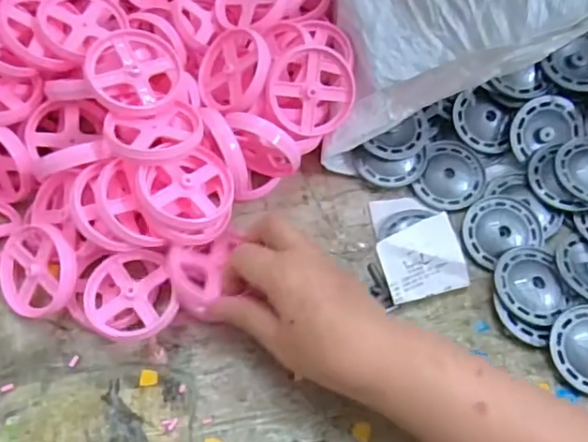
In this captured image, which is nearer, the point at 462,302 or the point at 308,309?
the point at 308,309

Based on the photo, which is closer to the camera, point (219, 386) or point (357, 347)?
point (357, 347)

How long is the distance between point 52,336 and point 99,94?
0.170 meters

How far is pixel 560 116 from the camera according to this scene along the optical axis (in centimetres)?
43.9

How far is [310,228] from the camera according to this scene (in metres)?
0.425

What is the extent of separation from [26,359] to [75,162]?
0.139 meters

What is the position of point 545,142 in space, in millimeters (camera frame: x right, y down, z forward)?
(196, -61, 440)

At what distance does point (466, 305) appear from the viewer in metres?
0.395

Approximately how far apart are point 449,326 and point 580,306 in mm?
88

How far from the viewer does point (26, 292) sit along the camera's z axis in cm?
39.5

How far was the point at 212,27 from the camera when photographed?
466 millimetres

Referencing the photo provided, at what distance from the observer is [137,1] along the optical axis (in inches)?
19.01

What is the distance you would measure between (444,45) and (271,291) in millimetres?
228

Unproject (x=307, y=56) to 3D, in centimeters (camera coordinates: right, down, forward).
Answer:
(1.0, -11.9, 40.8)

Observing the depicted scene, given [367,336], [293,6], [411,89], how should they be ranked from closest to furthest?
[367,336]
[411,89]
[293,6]

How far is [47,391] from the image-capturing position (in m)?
0.374

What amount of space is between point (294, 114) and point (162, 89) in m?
0.097

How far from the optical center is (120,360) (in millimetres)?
381

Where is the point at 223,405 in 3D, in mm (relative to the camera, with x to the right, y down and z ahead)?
(-46, 119, 365)

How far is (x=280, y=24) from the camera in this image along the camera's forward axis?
44.2cm

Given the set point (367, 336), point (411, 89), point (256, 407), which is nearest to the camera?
point (367, 336)

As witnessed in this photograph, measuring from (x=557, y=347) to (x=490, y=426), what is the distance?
0.126 meters

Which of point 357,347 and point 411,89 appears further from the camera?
point 411,89
